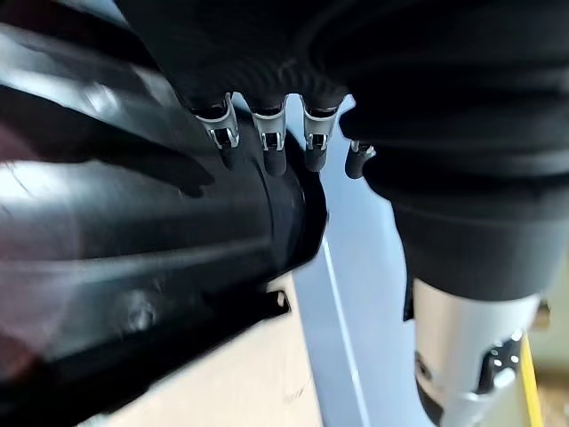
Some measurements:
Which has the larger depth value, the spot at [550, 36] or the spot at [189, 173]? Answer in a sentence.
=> The spot at [189, 173], it's more distant.
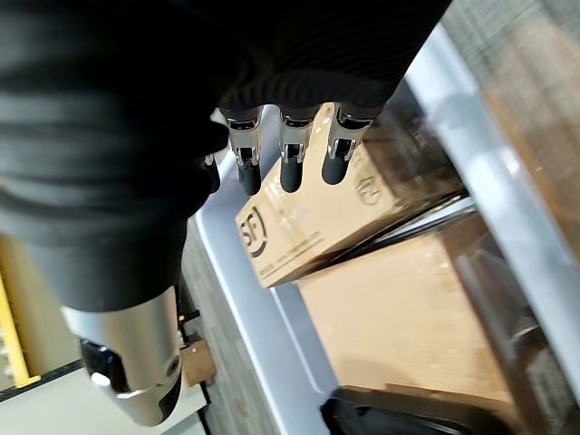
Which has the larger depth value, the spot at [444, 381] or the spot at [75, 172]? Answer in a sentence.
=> The spot at [444, 381], it's more distant.
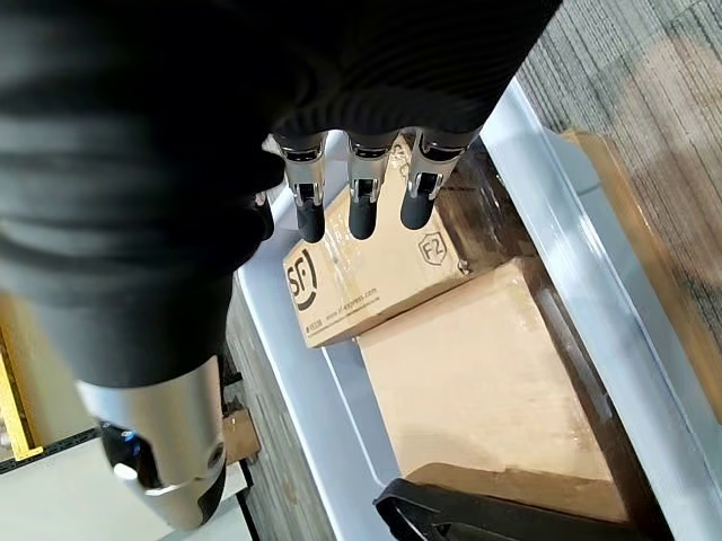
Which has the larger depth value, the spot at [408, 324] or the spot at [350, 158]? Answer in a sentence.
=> The spot at [408, 324], it's more distant.
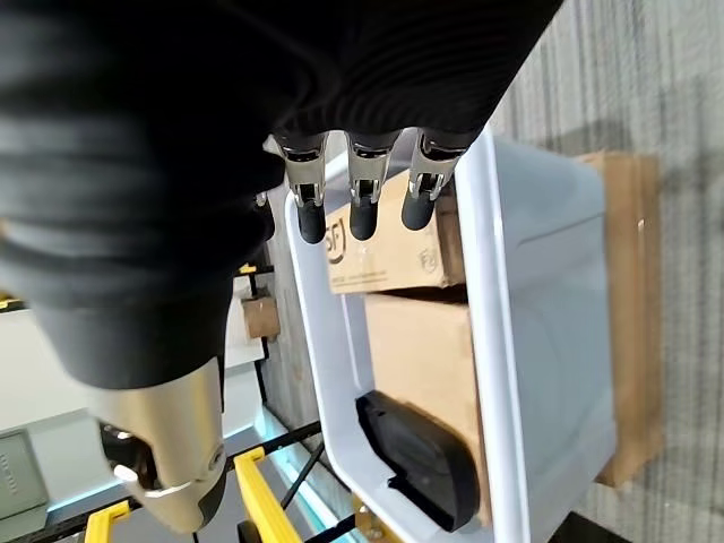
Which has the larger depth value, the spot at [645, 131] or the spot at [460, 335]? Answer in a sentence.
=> The spot at [645, 131], it's more distant.
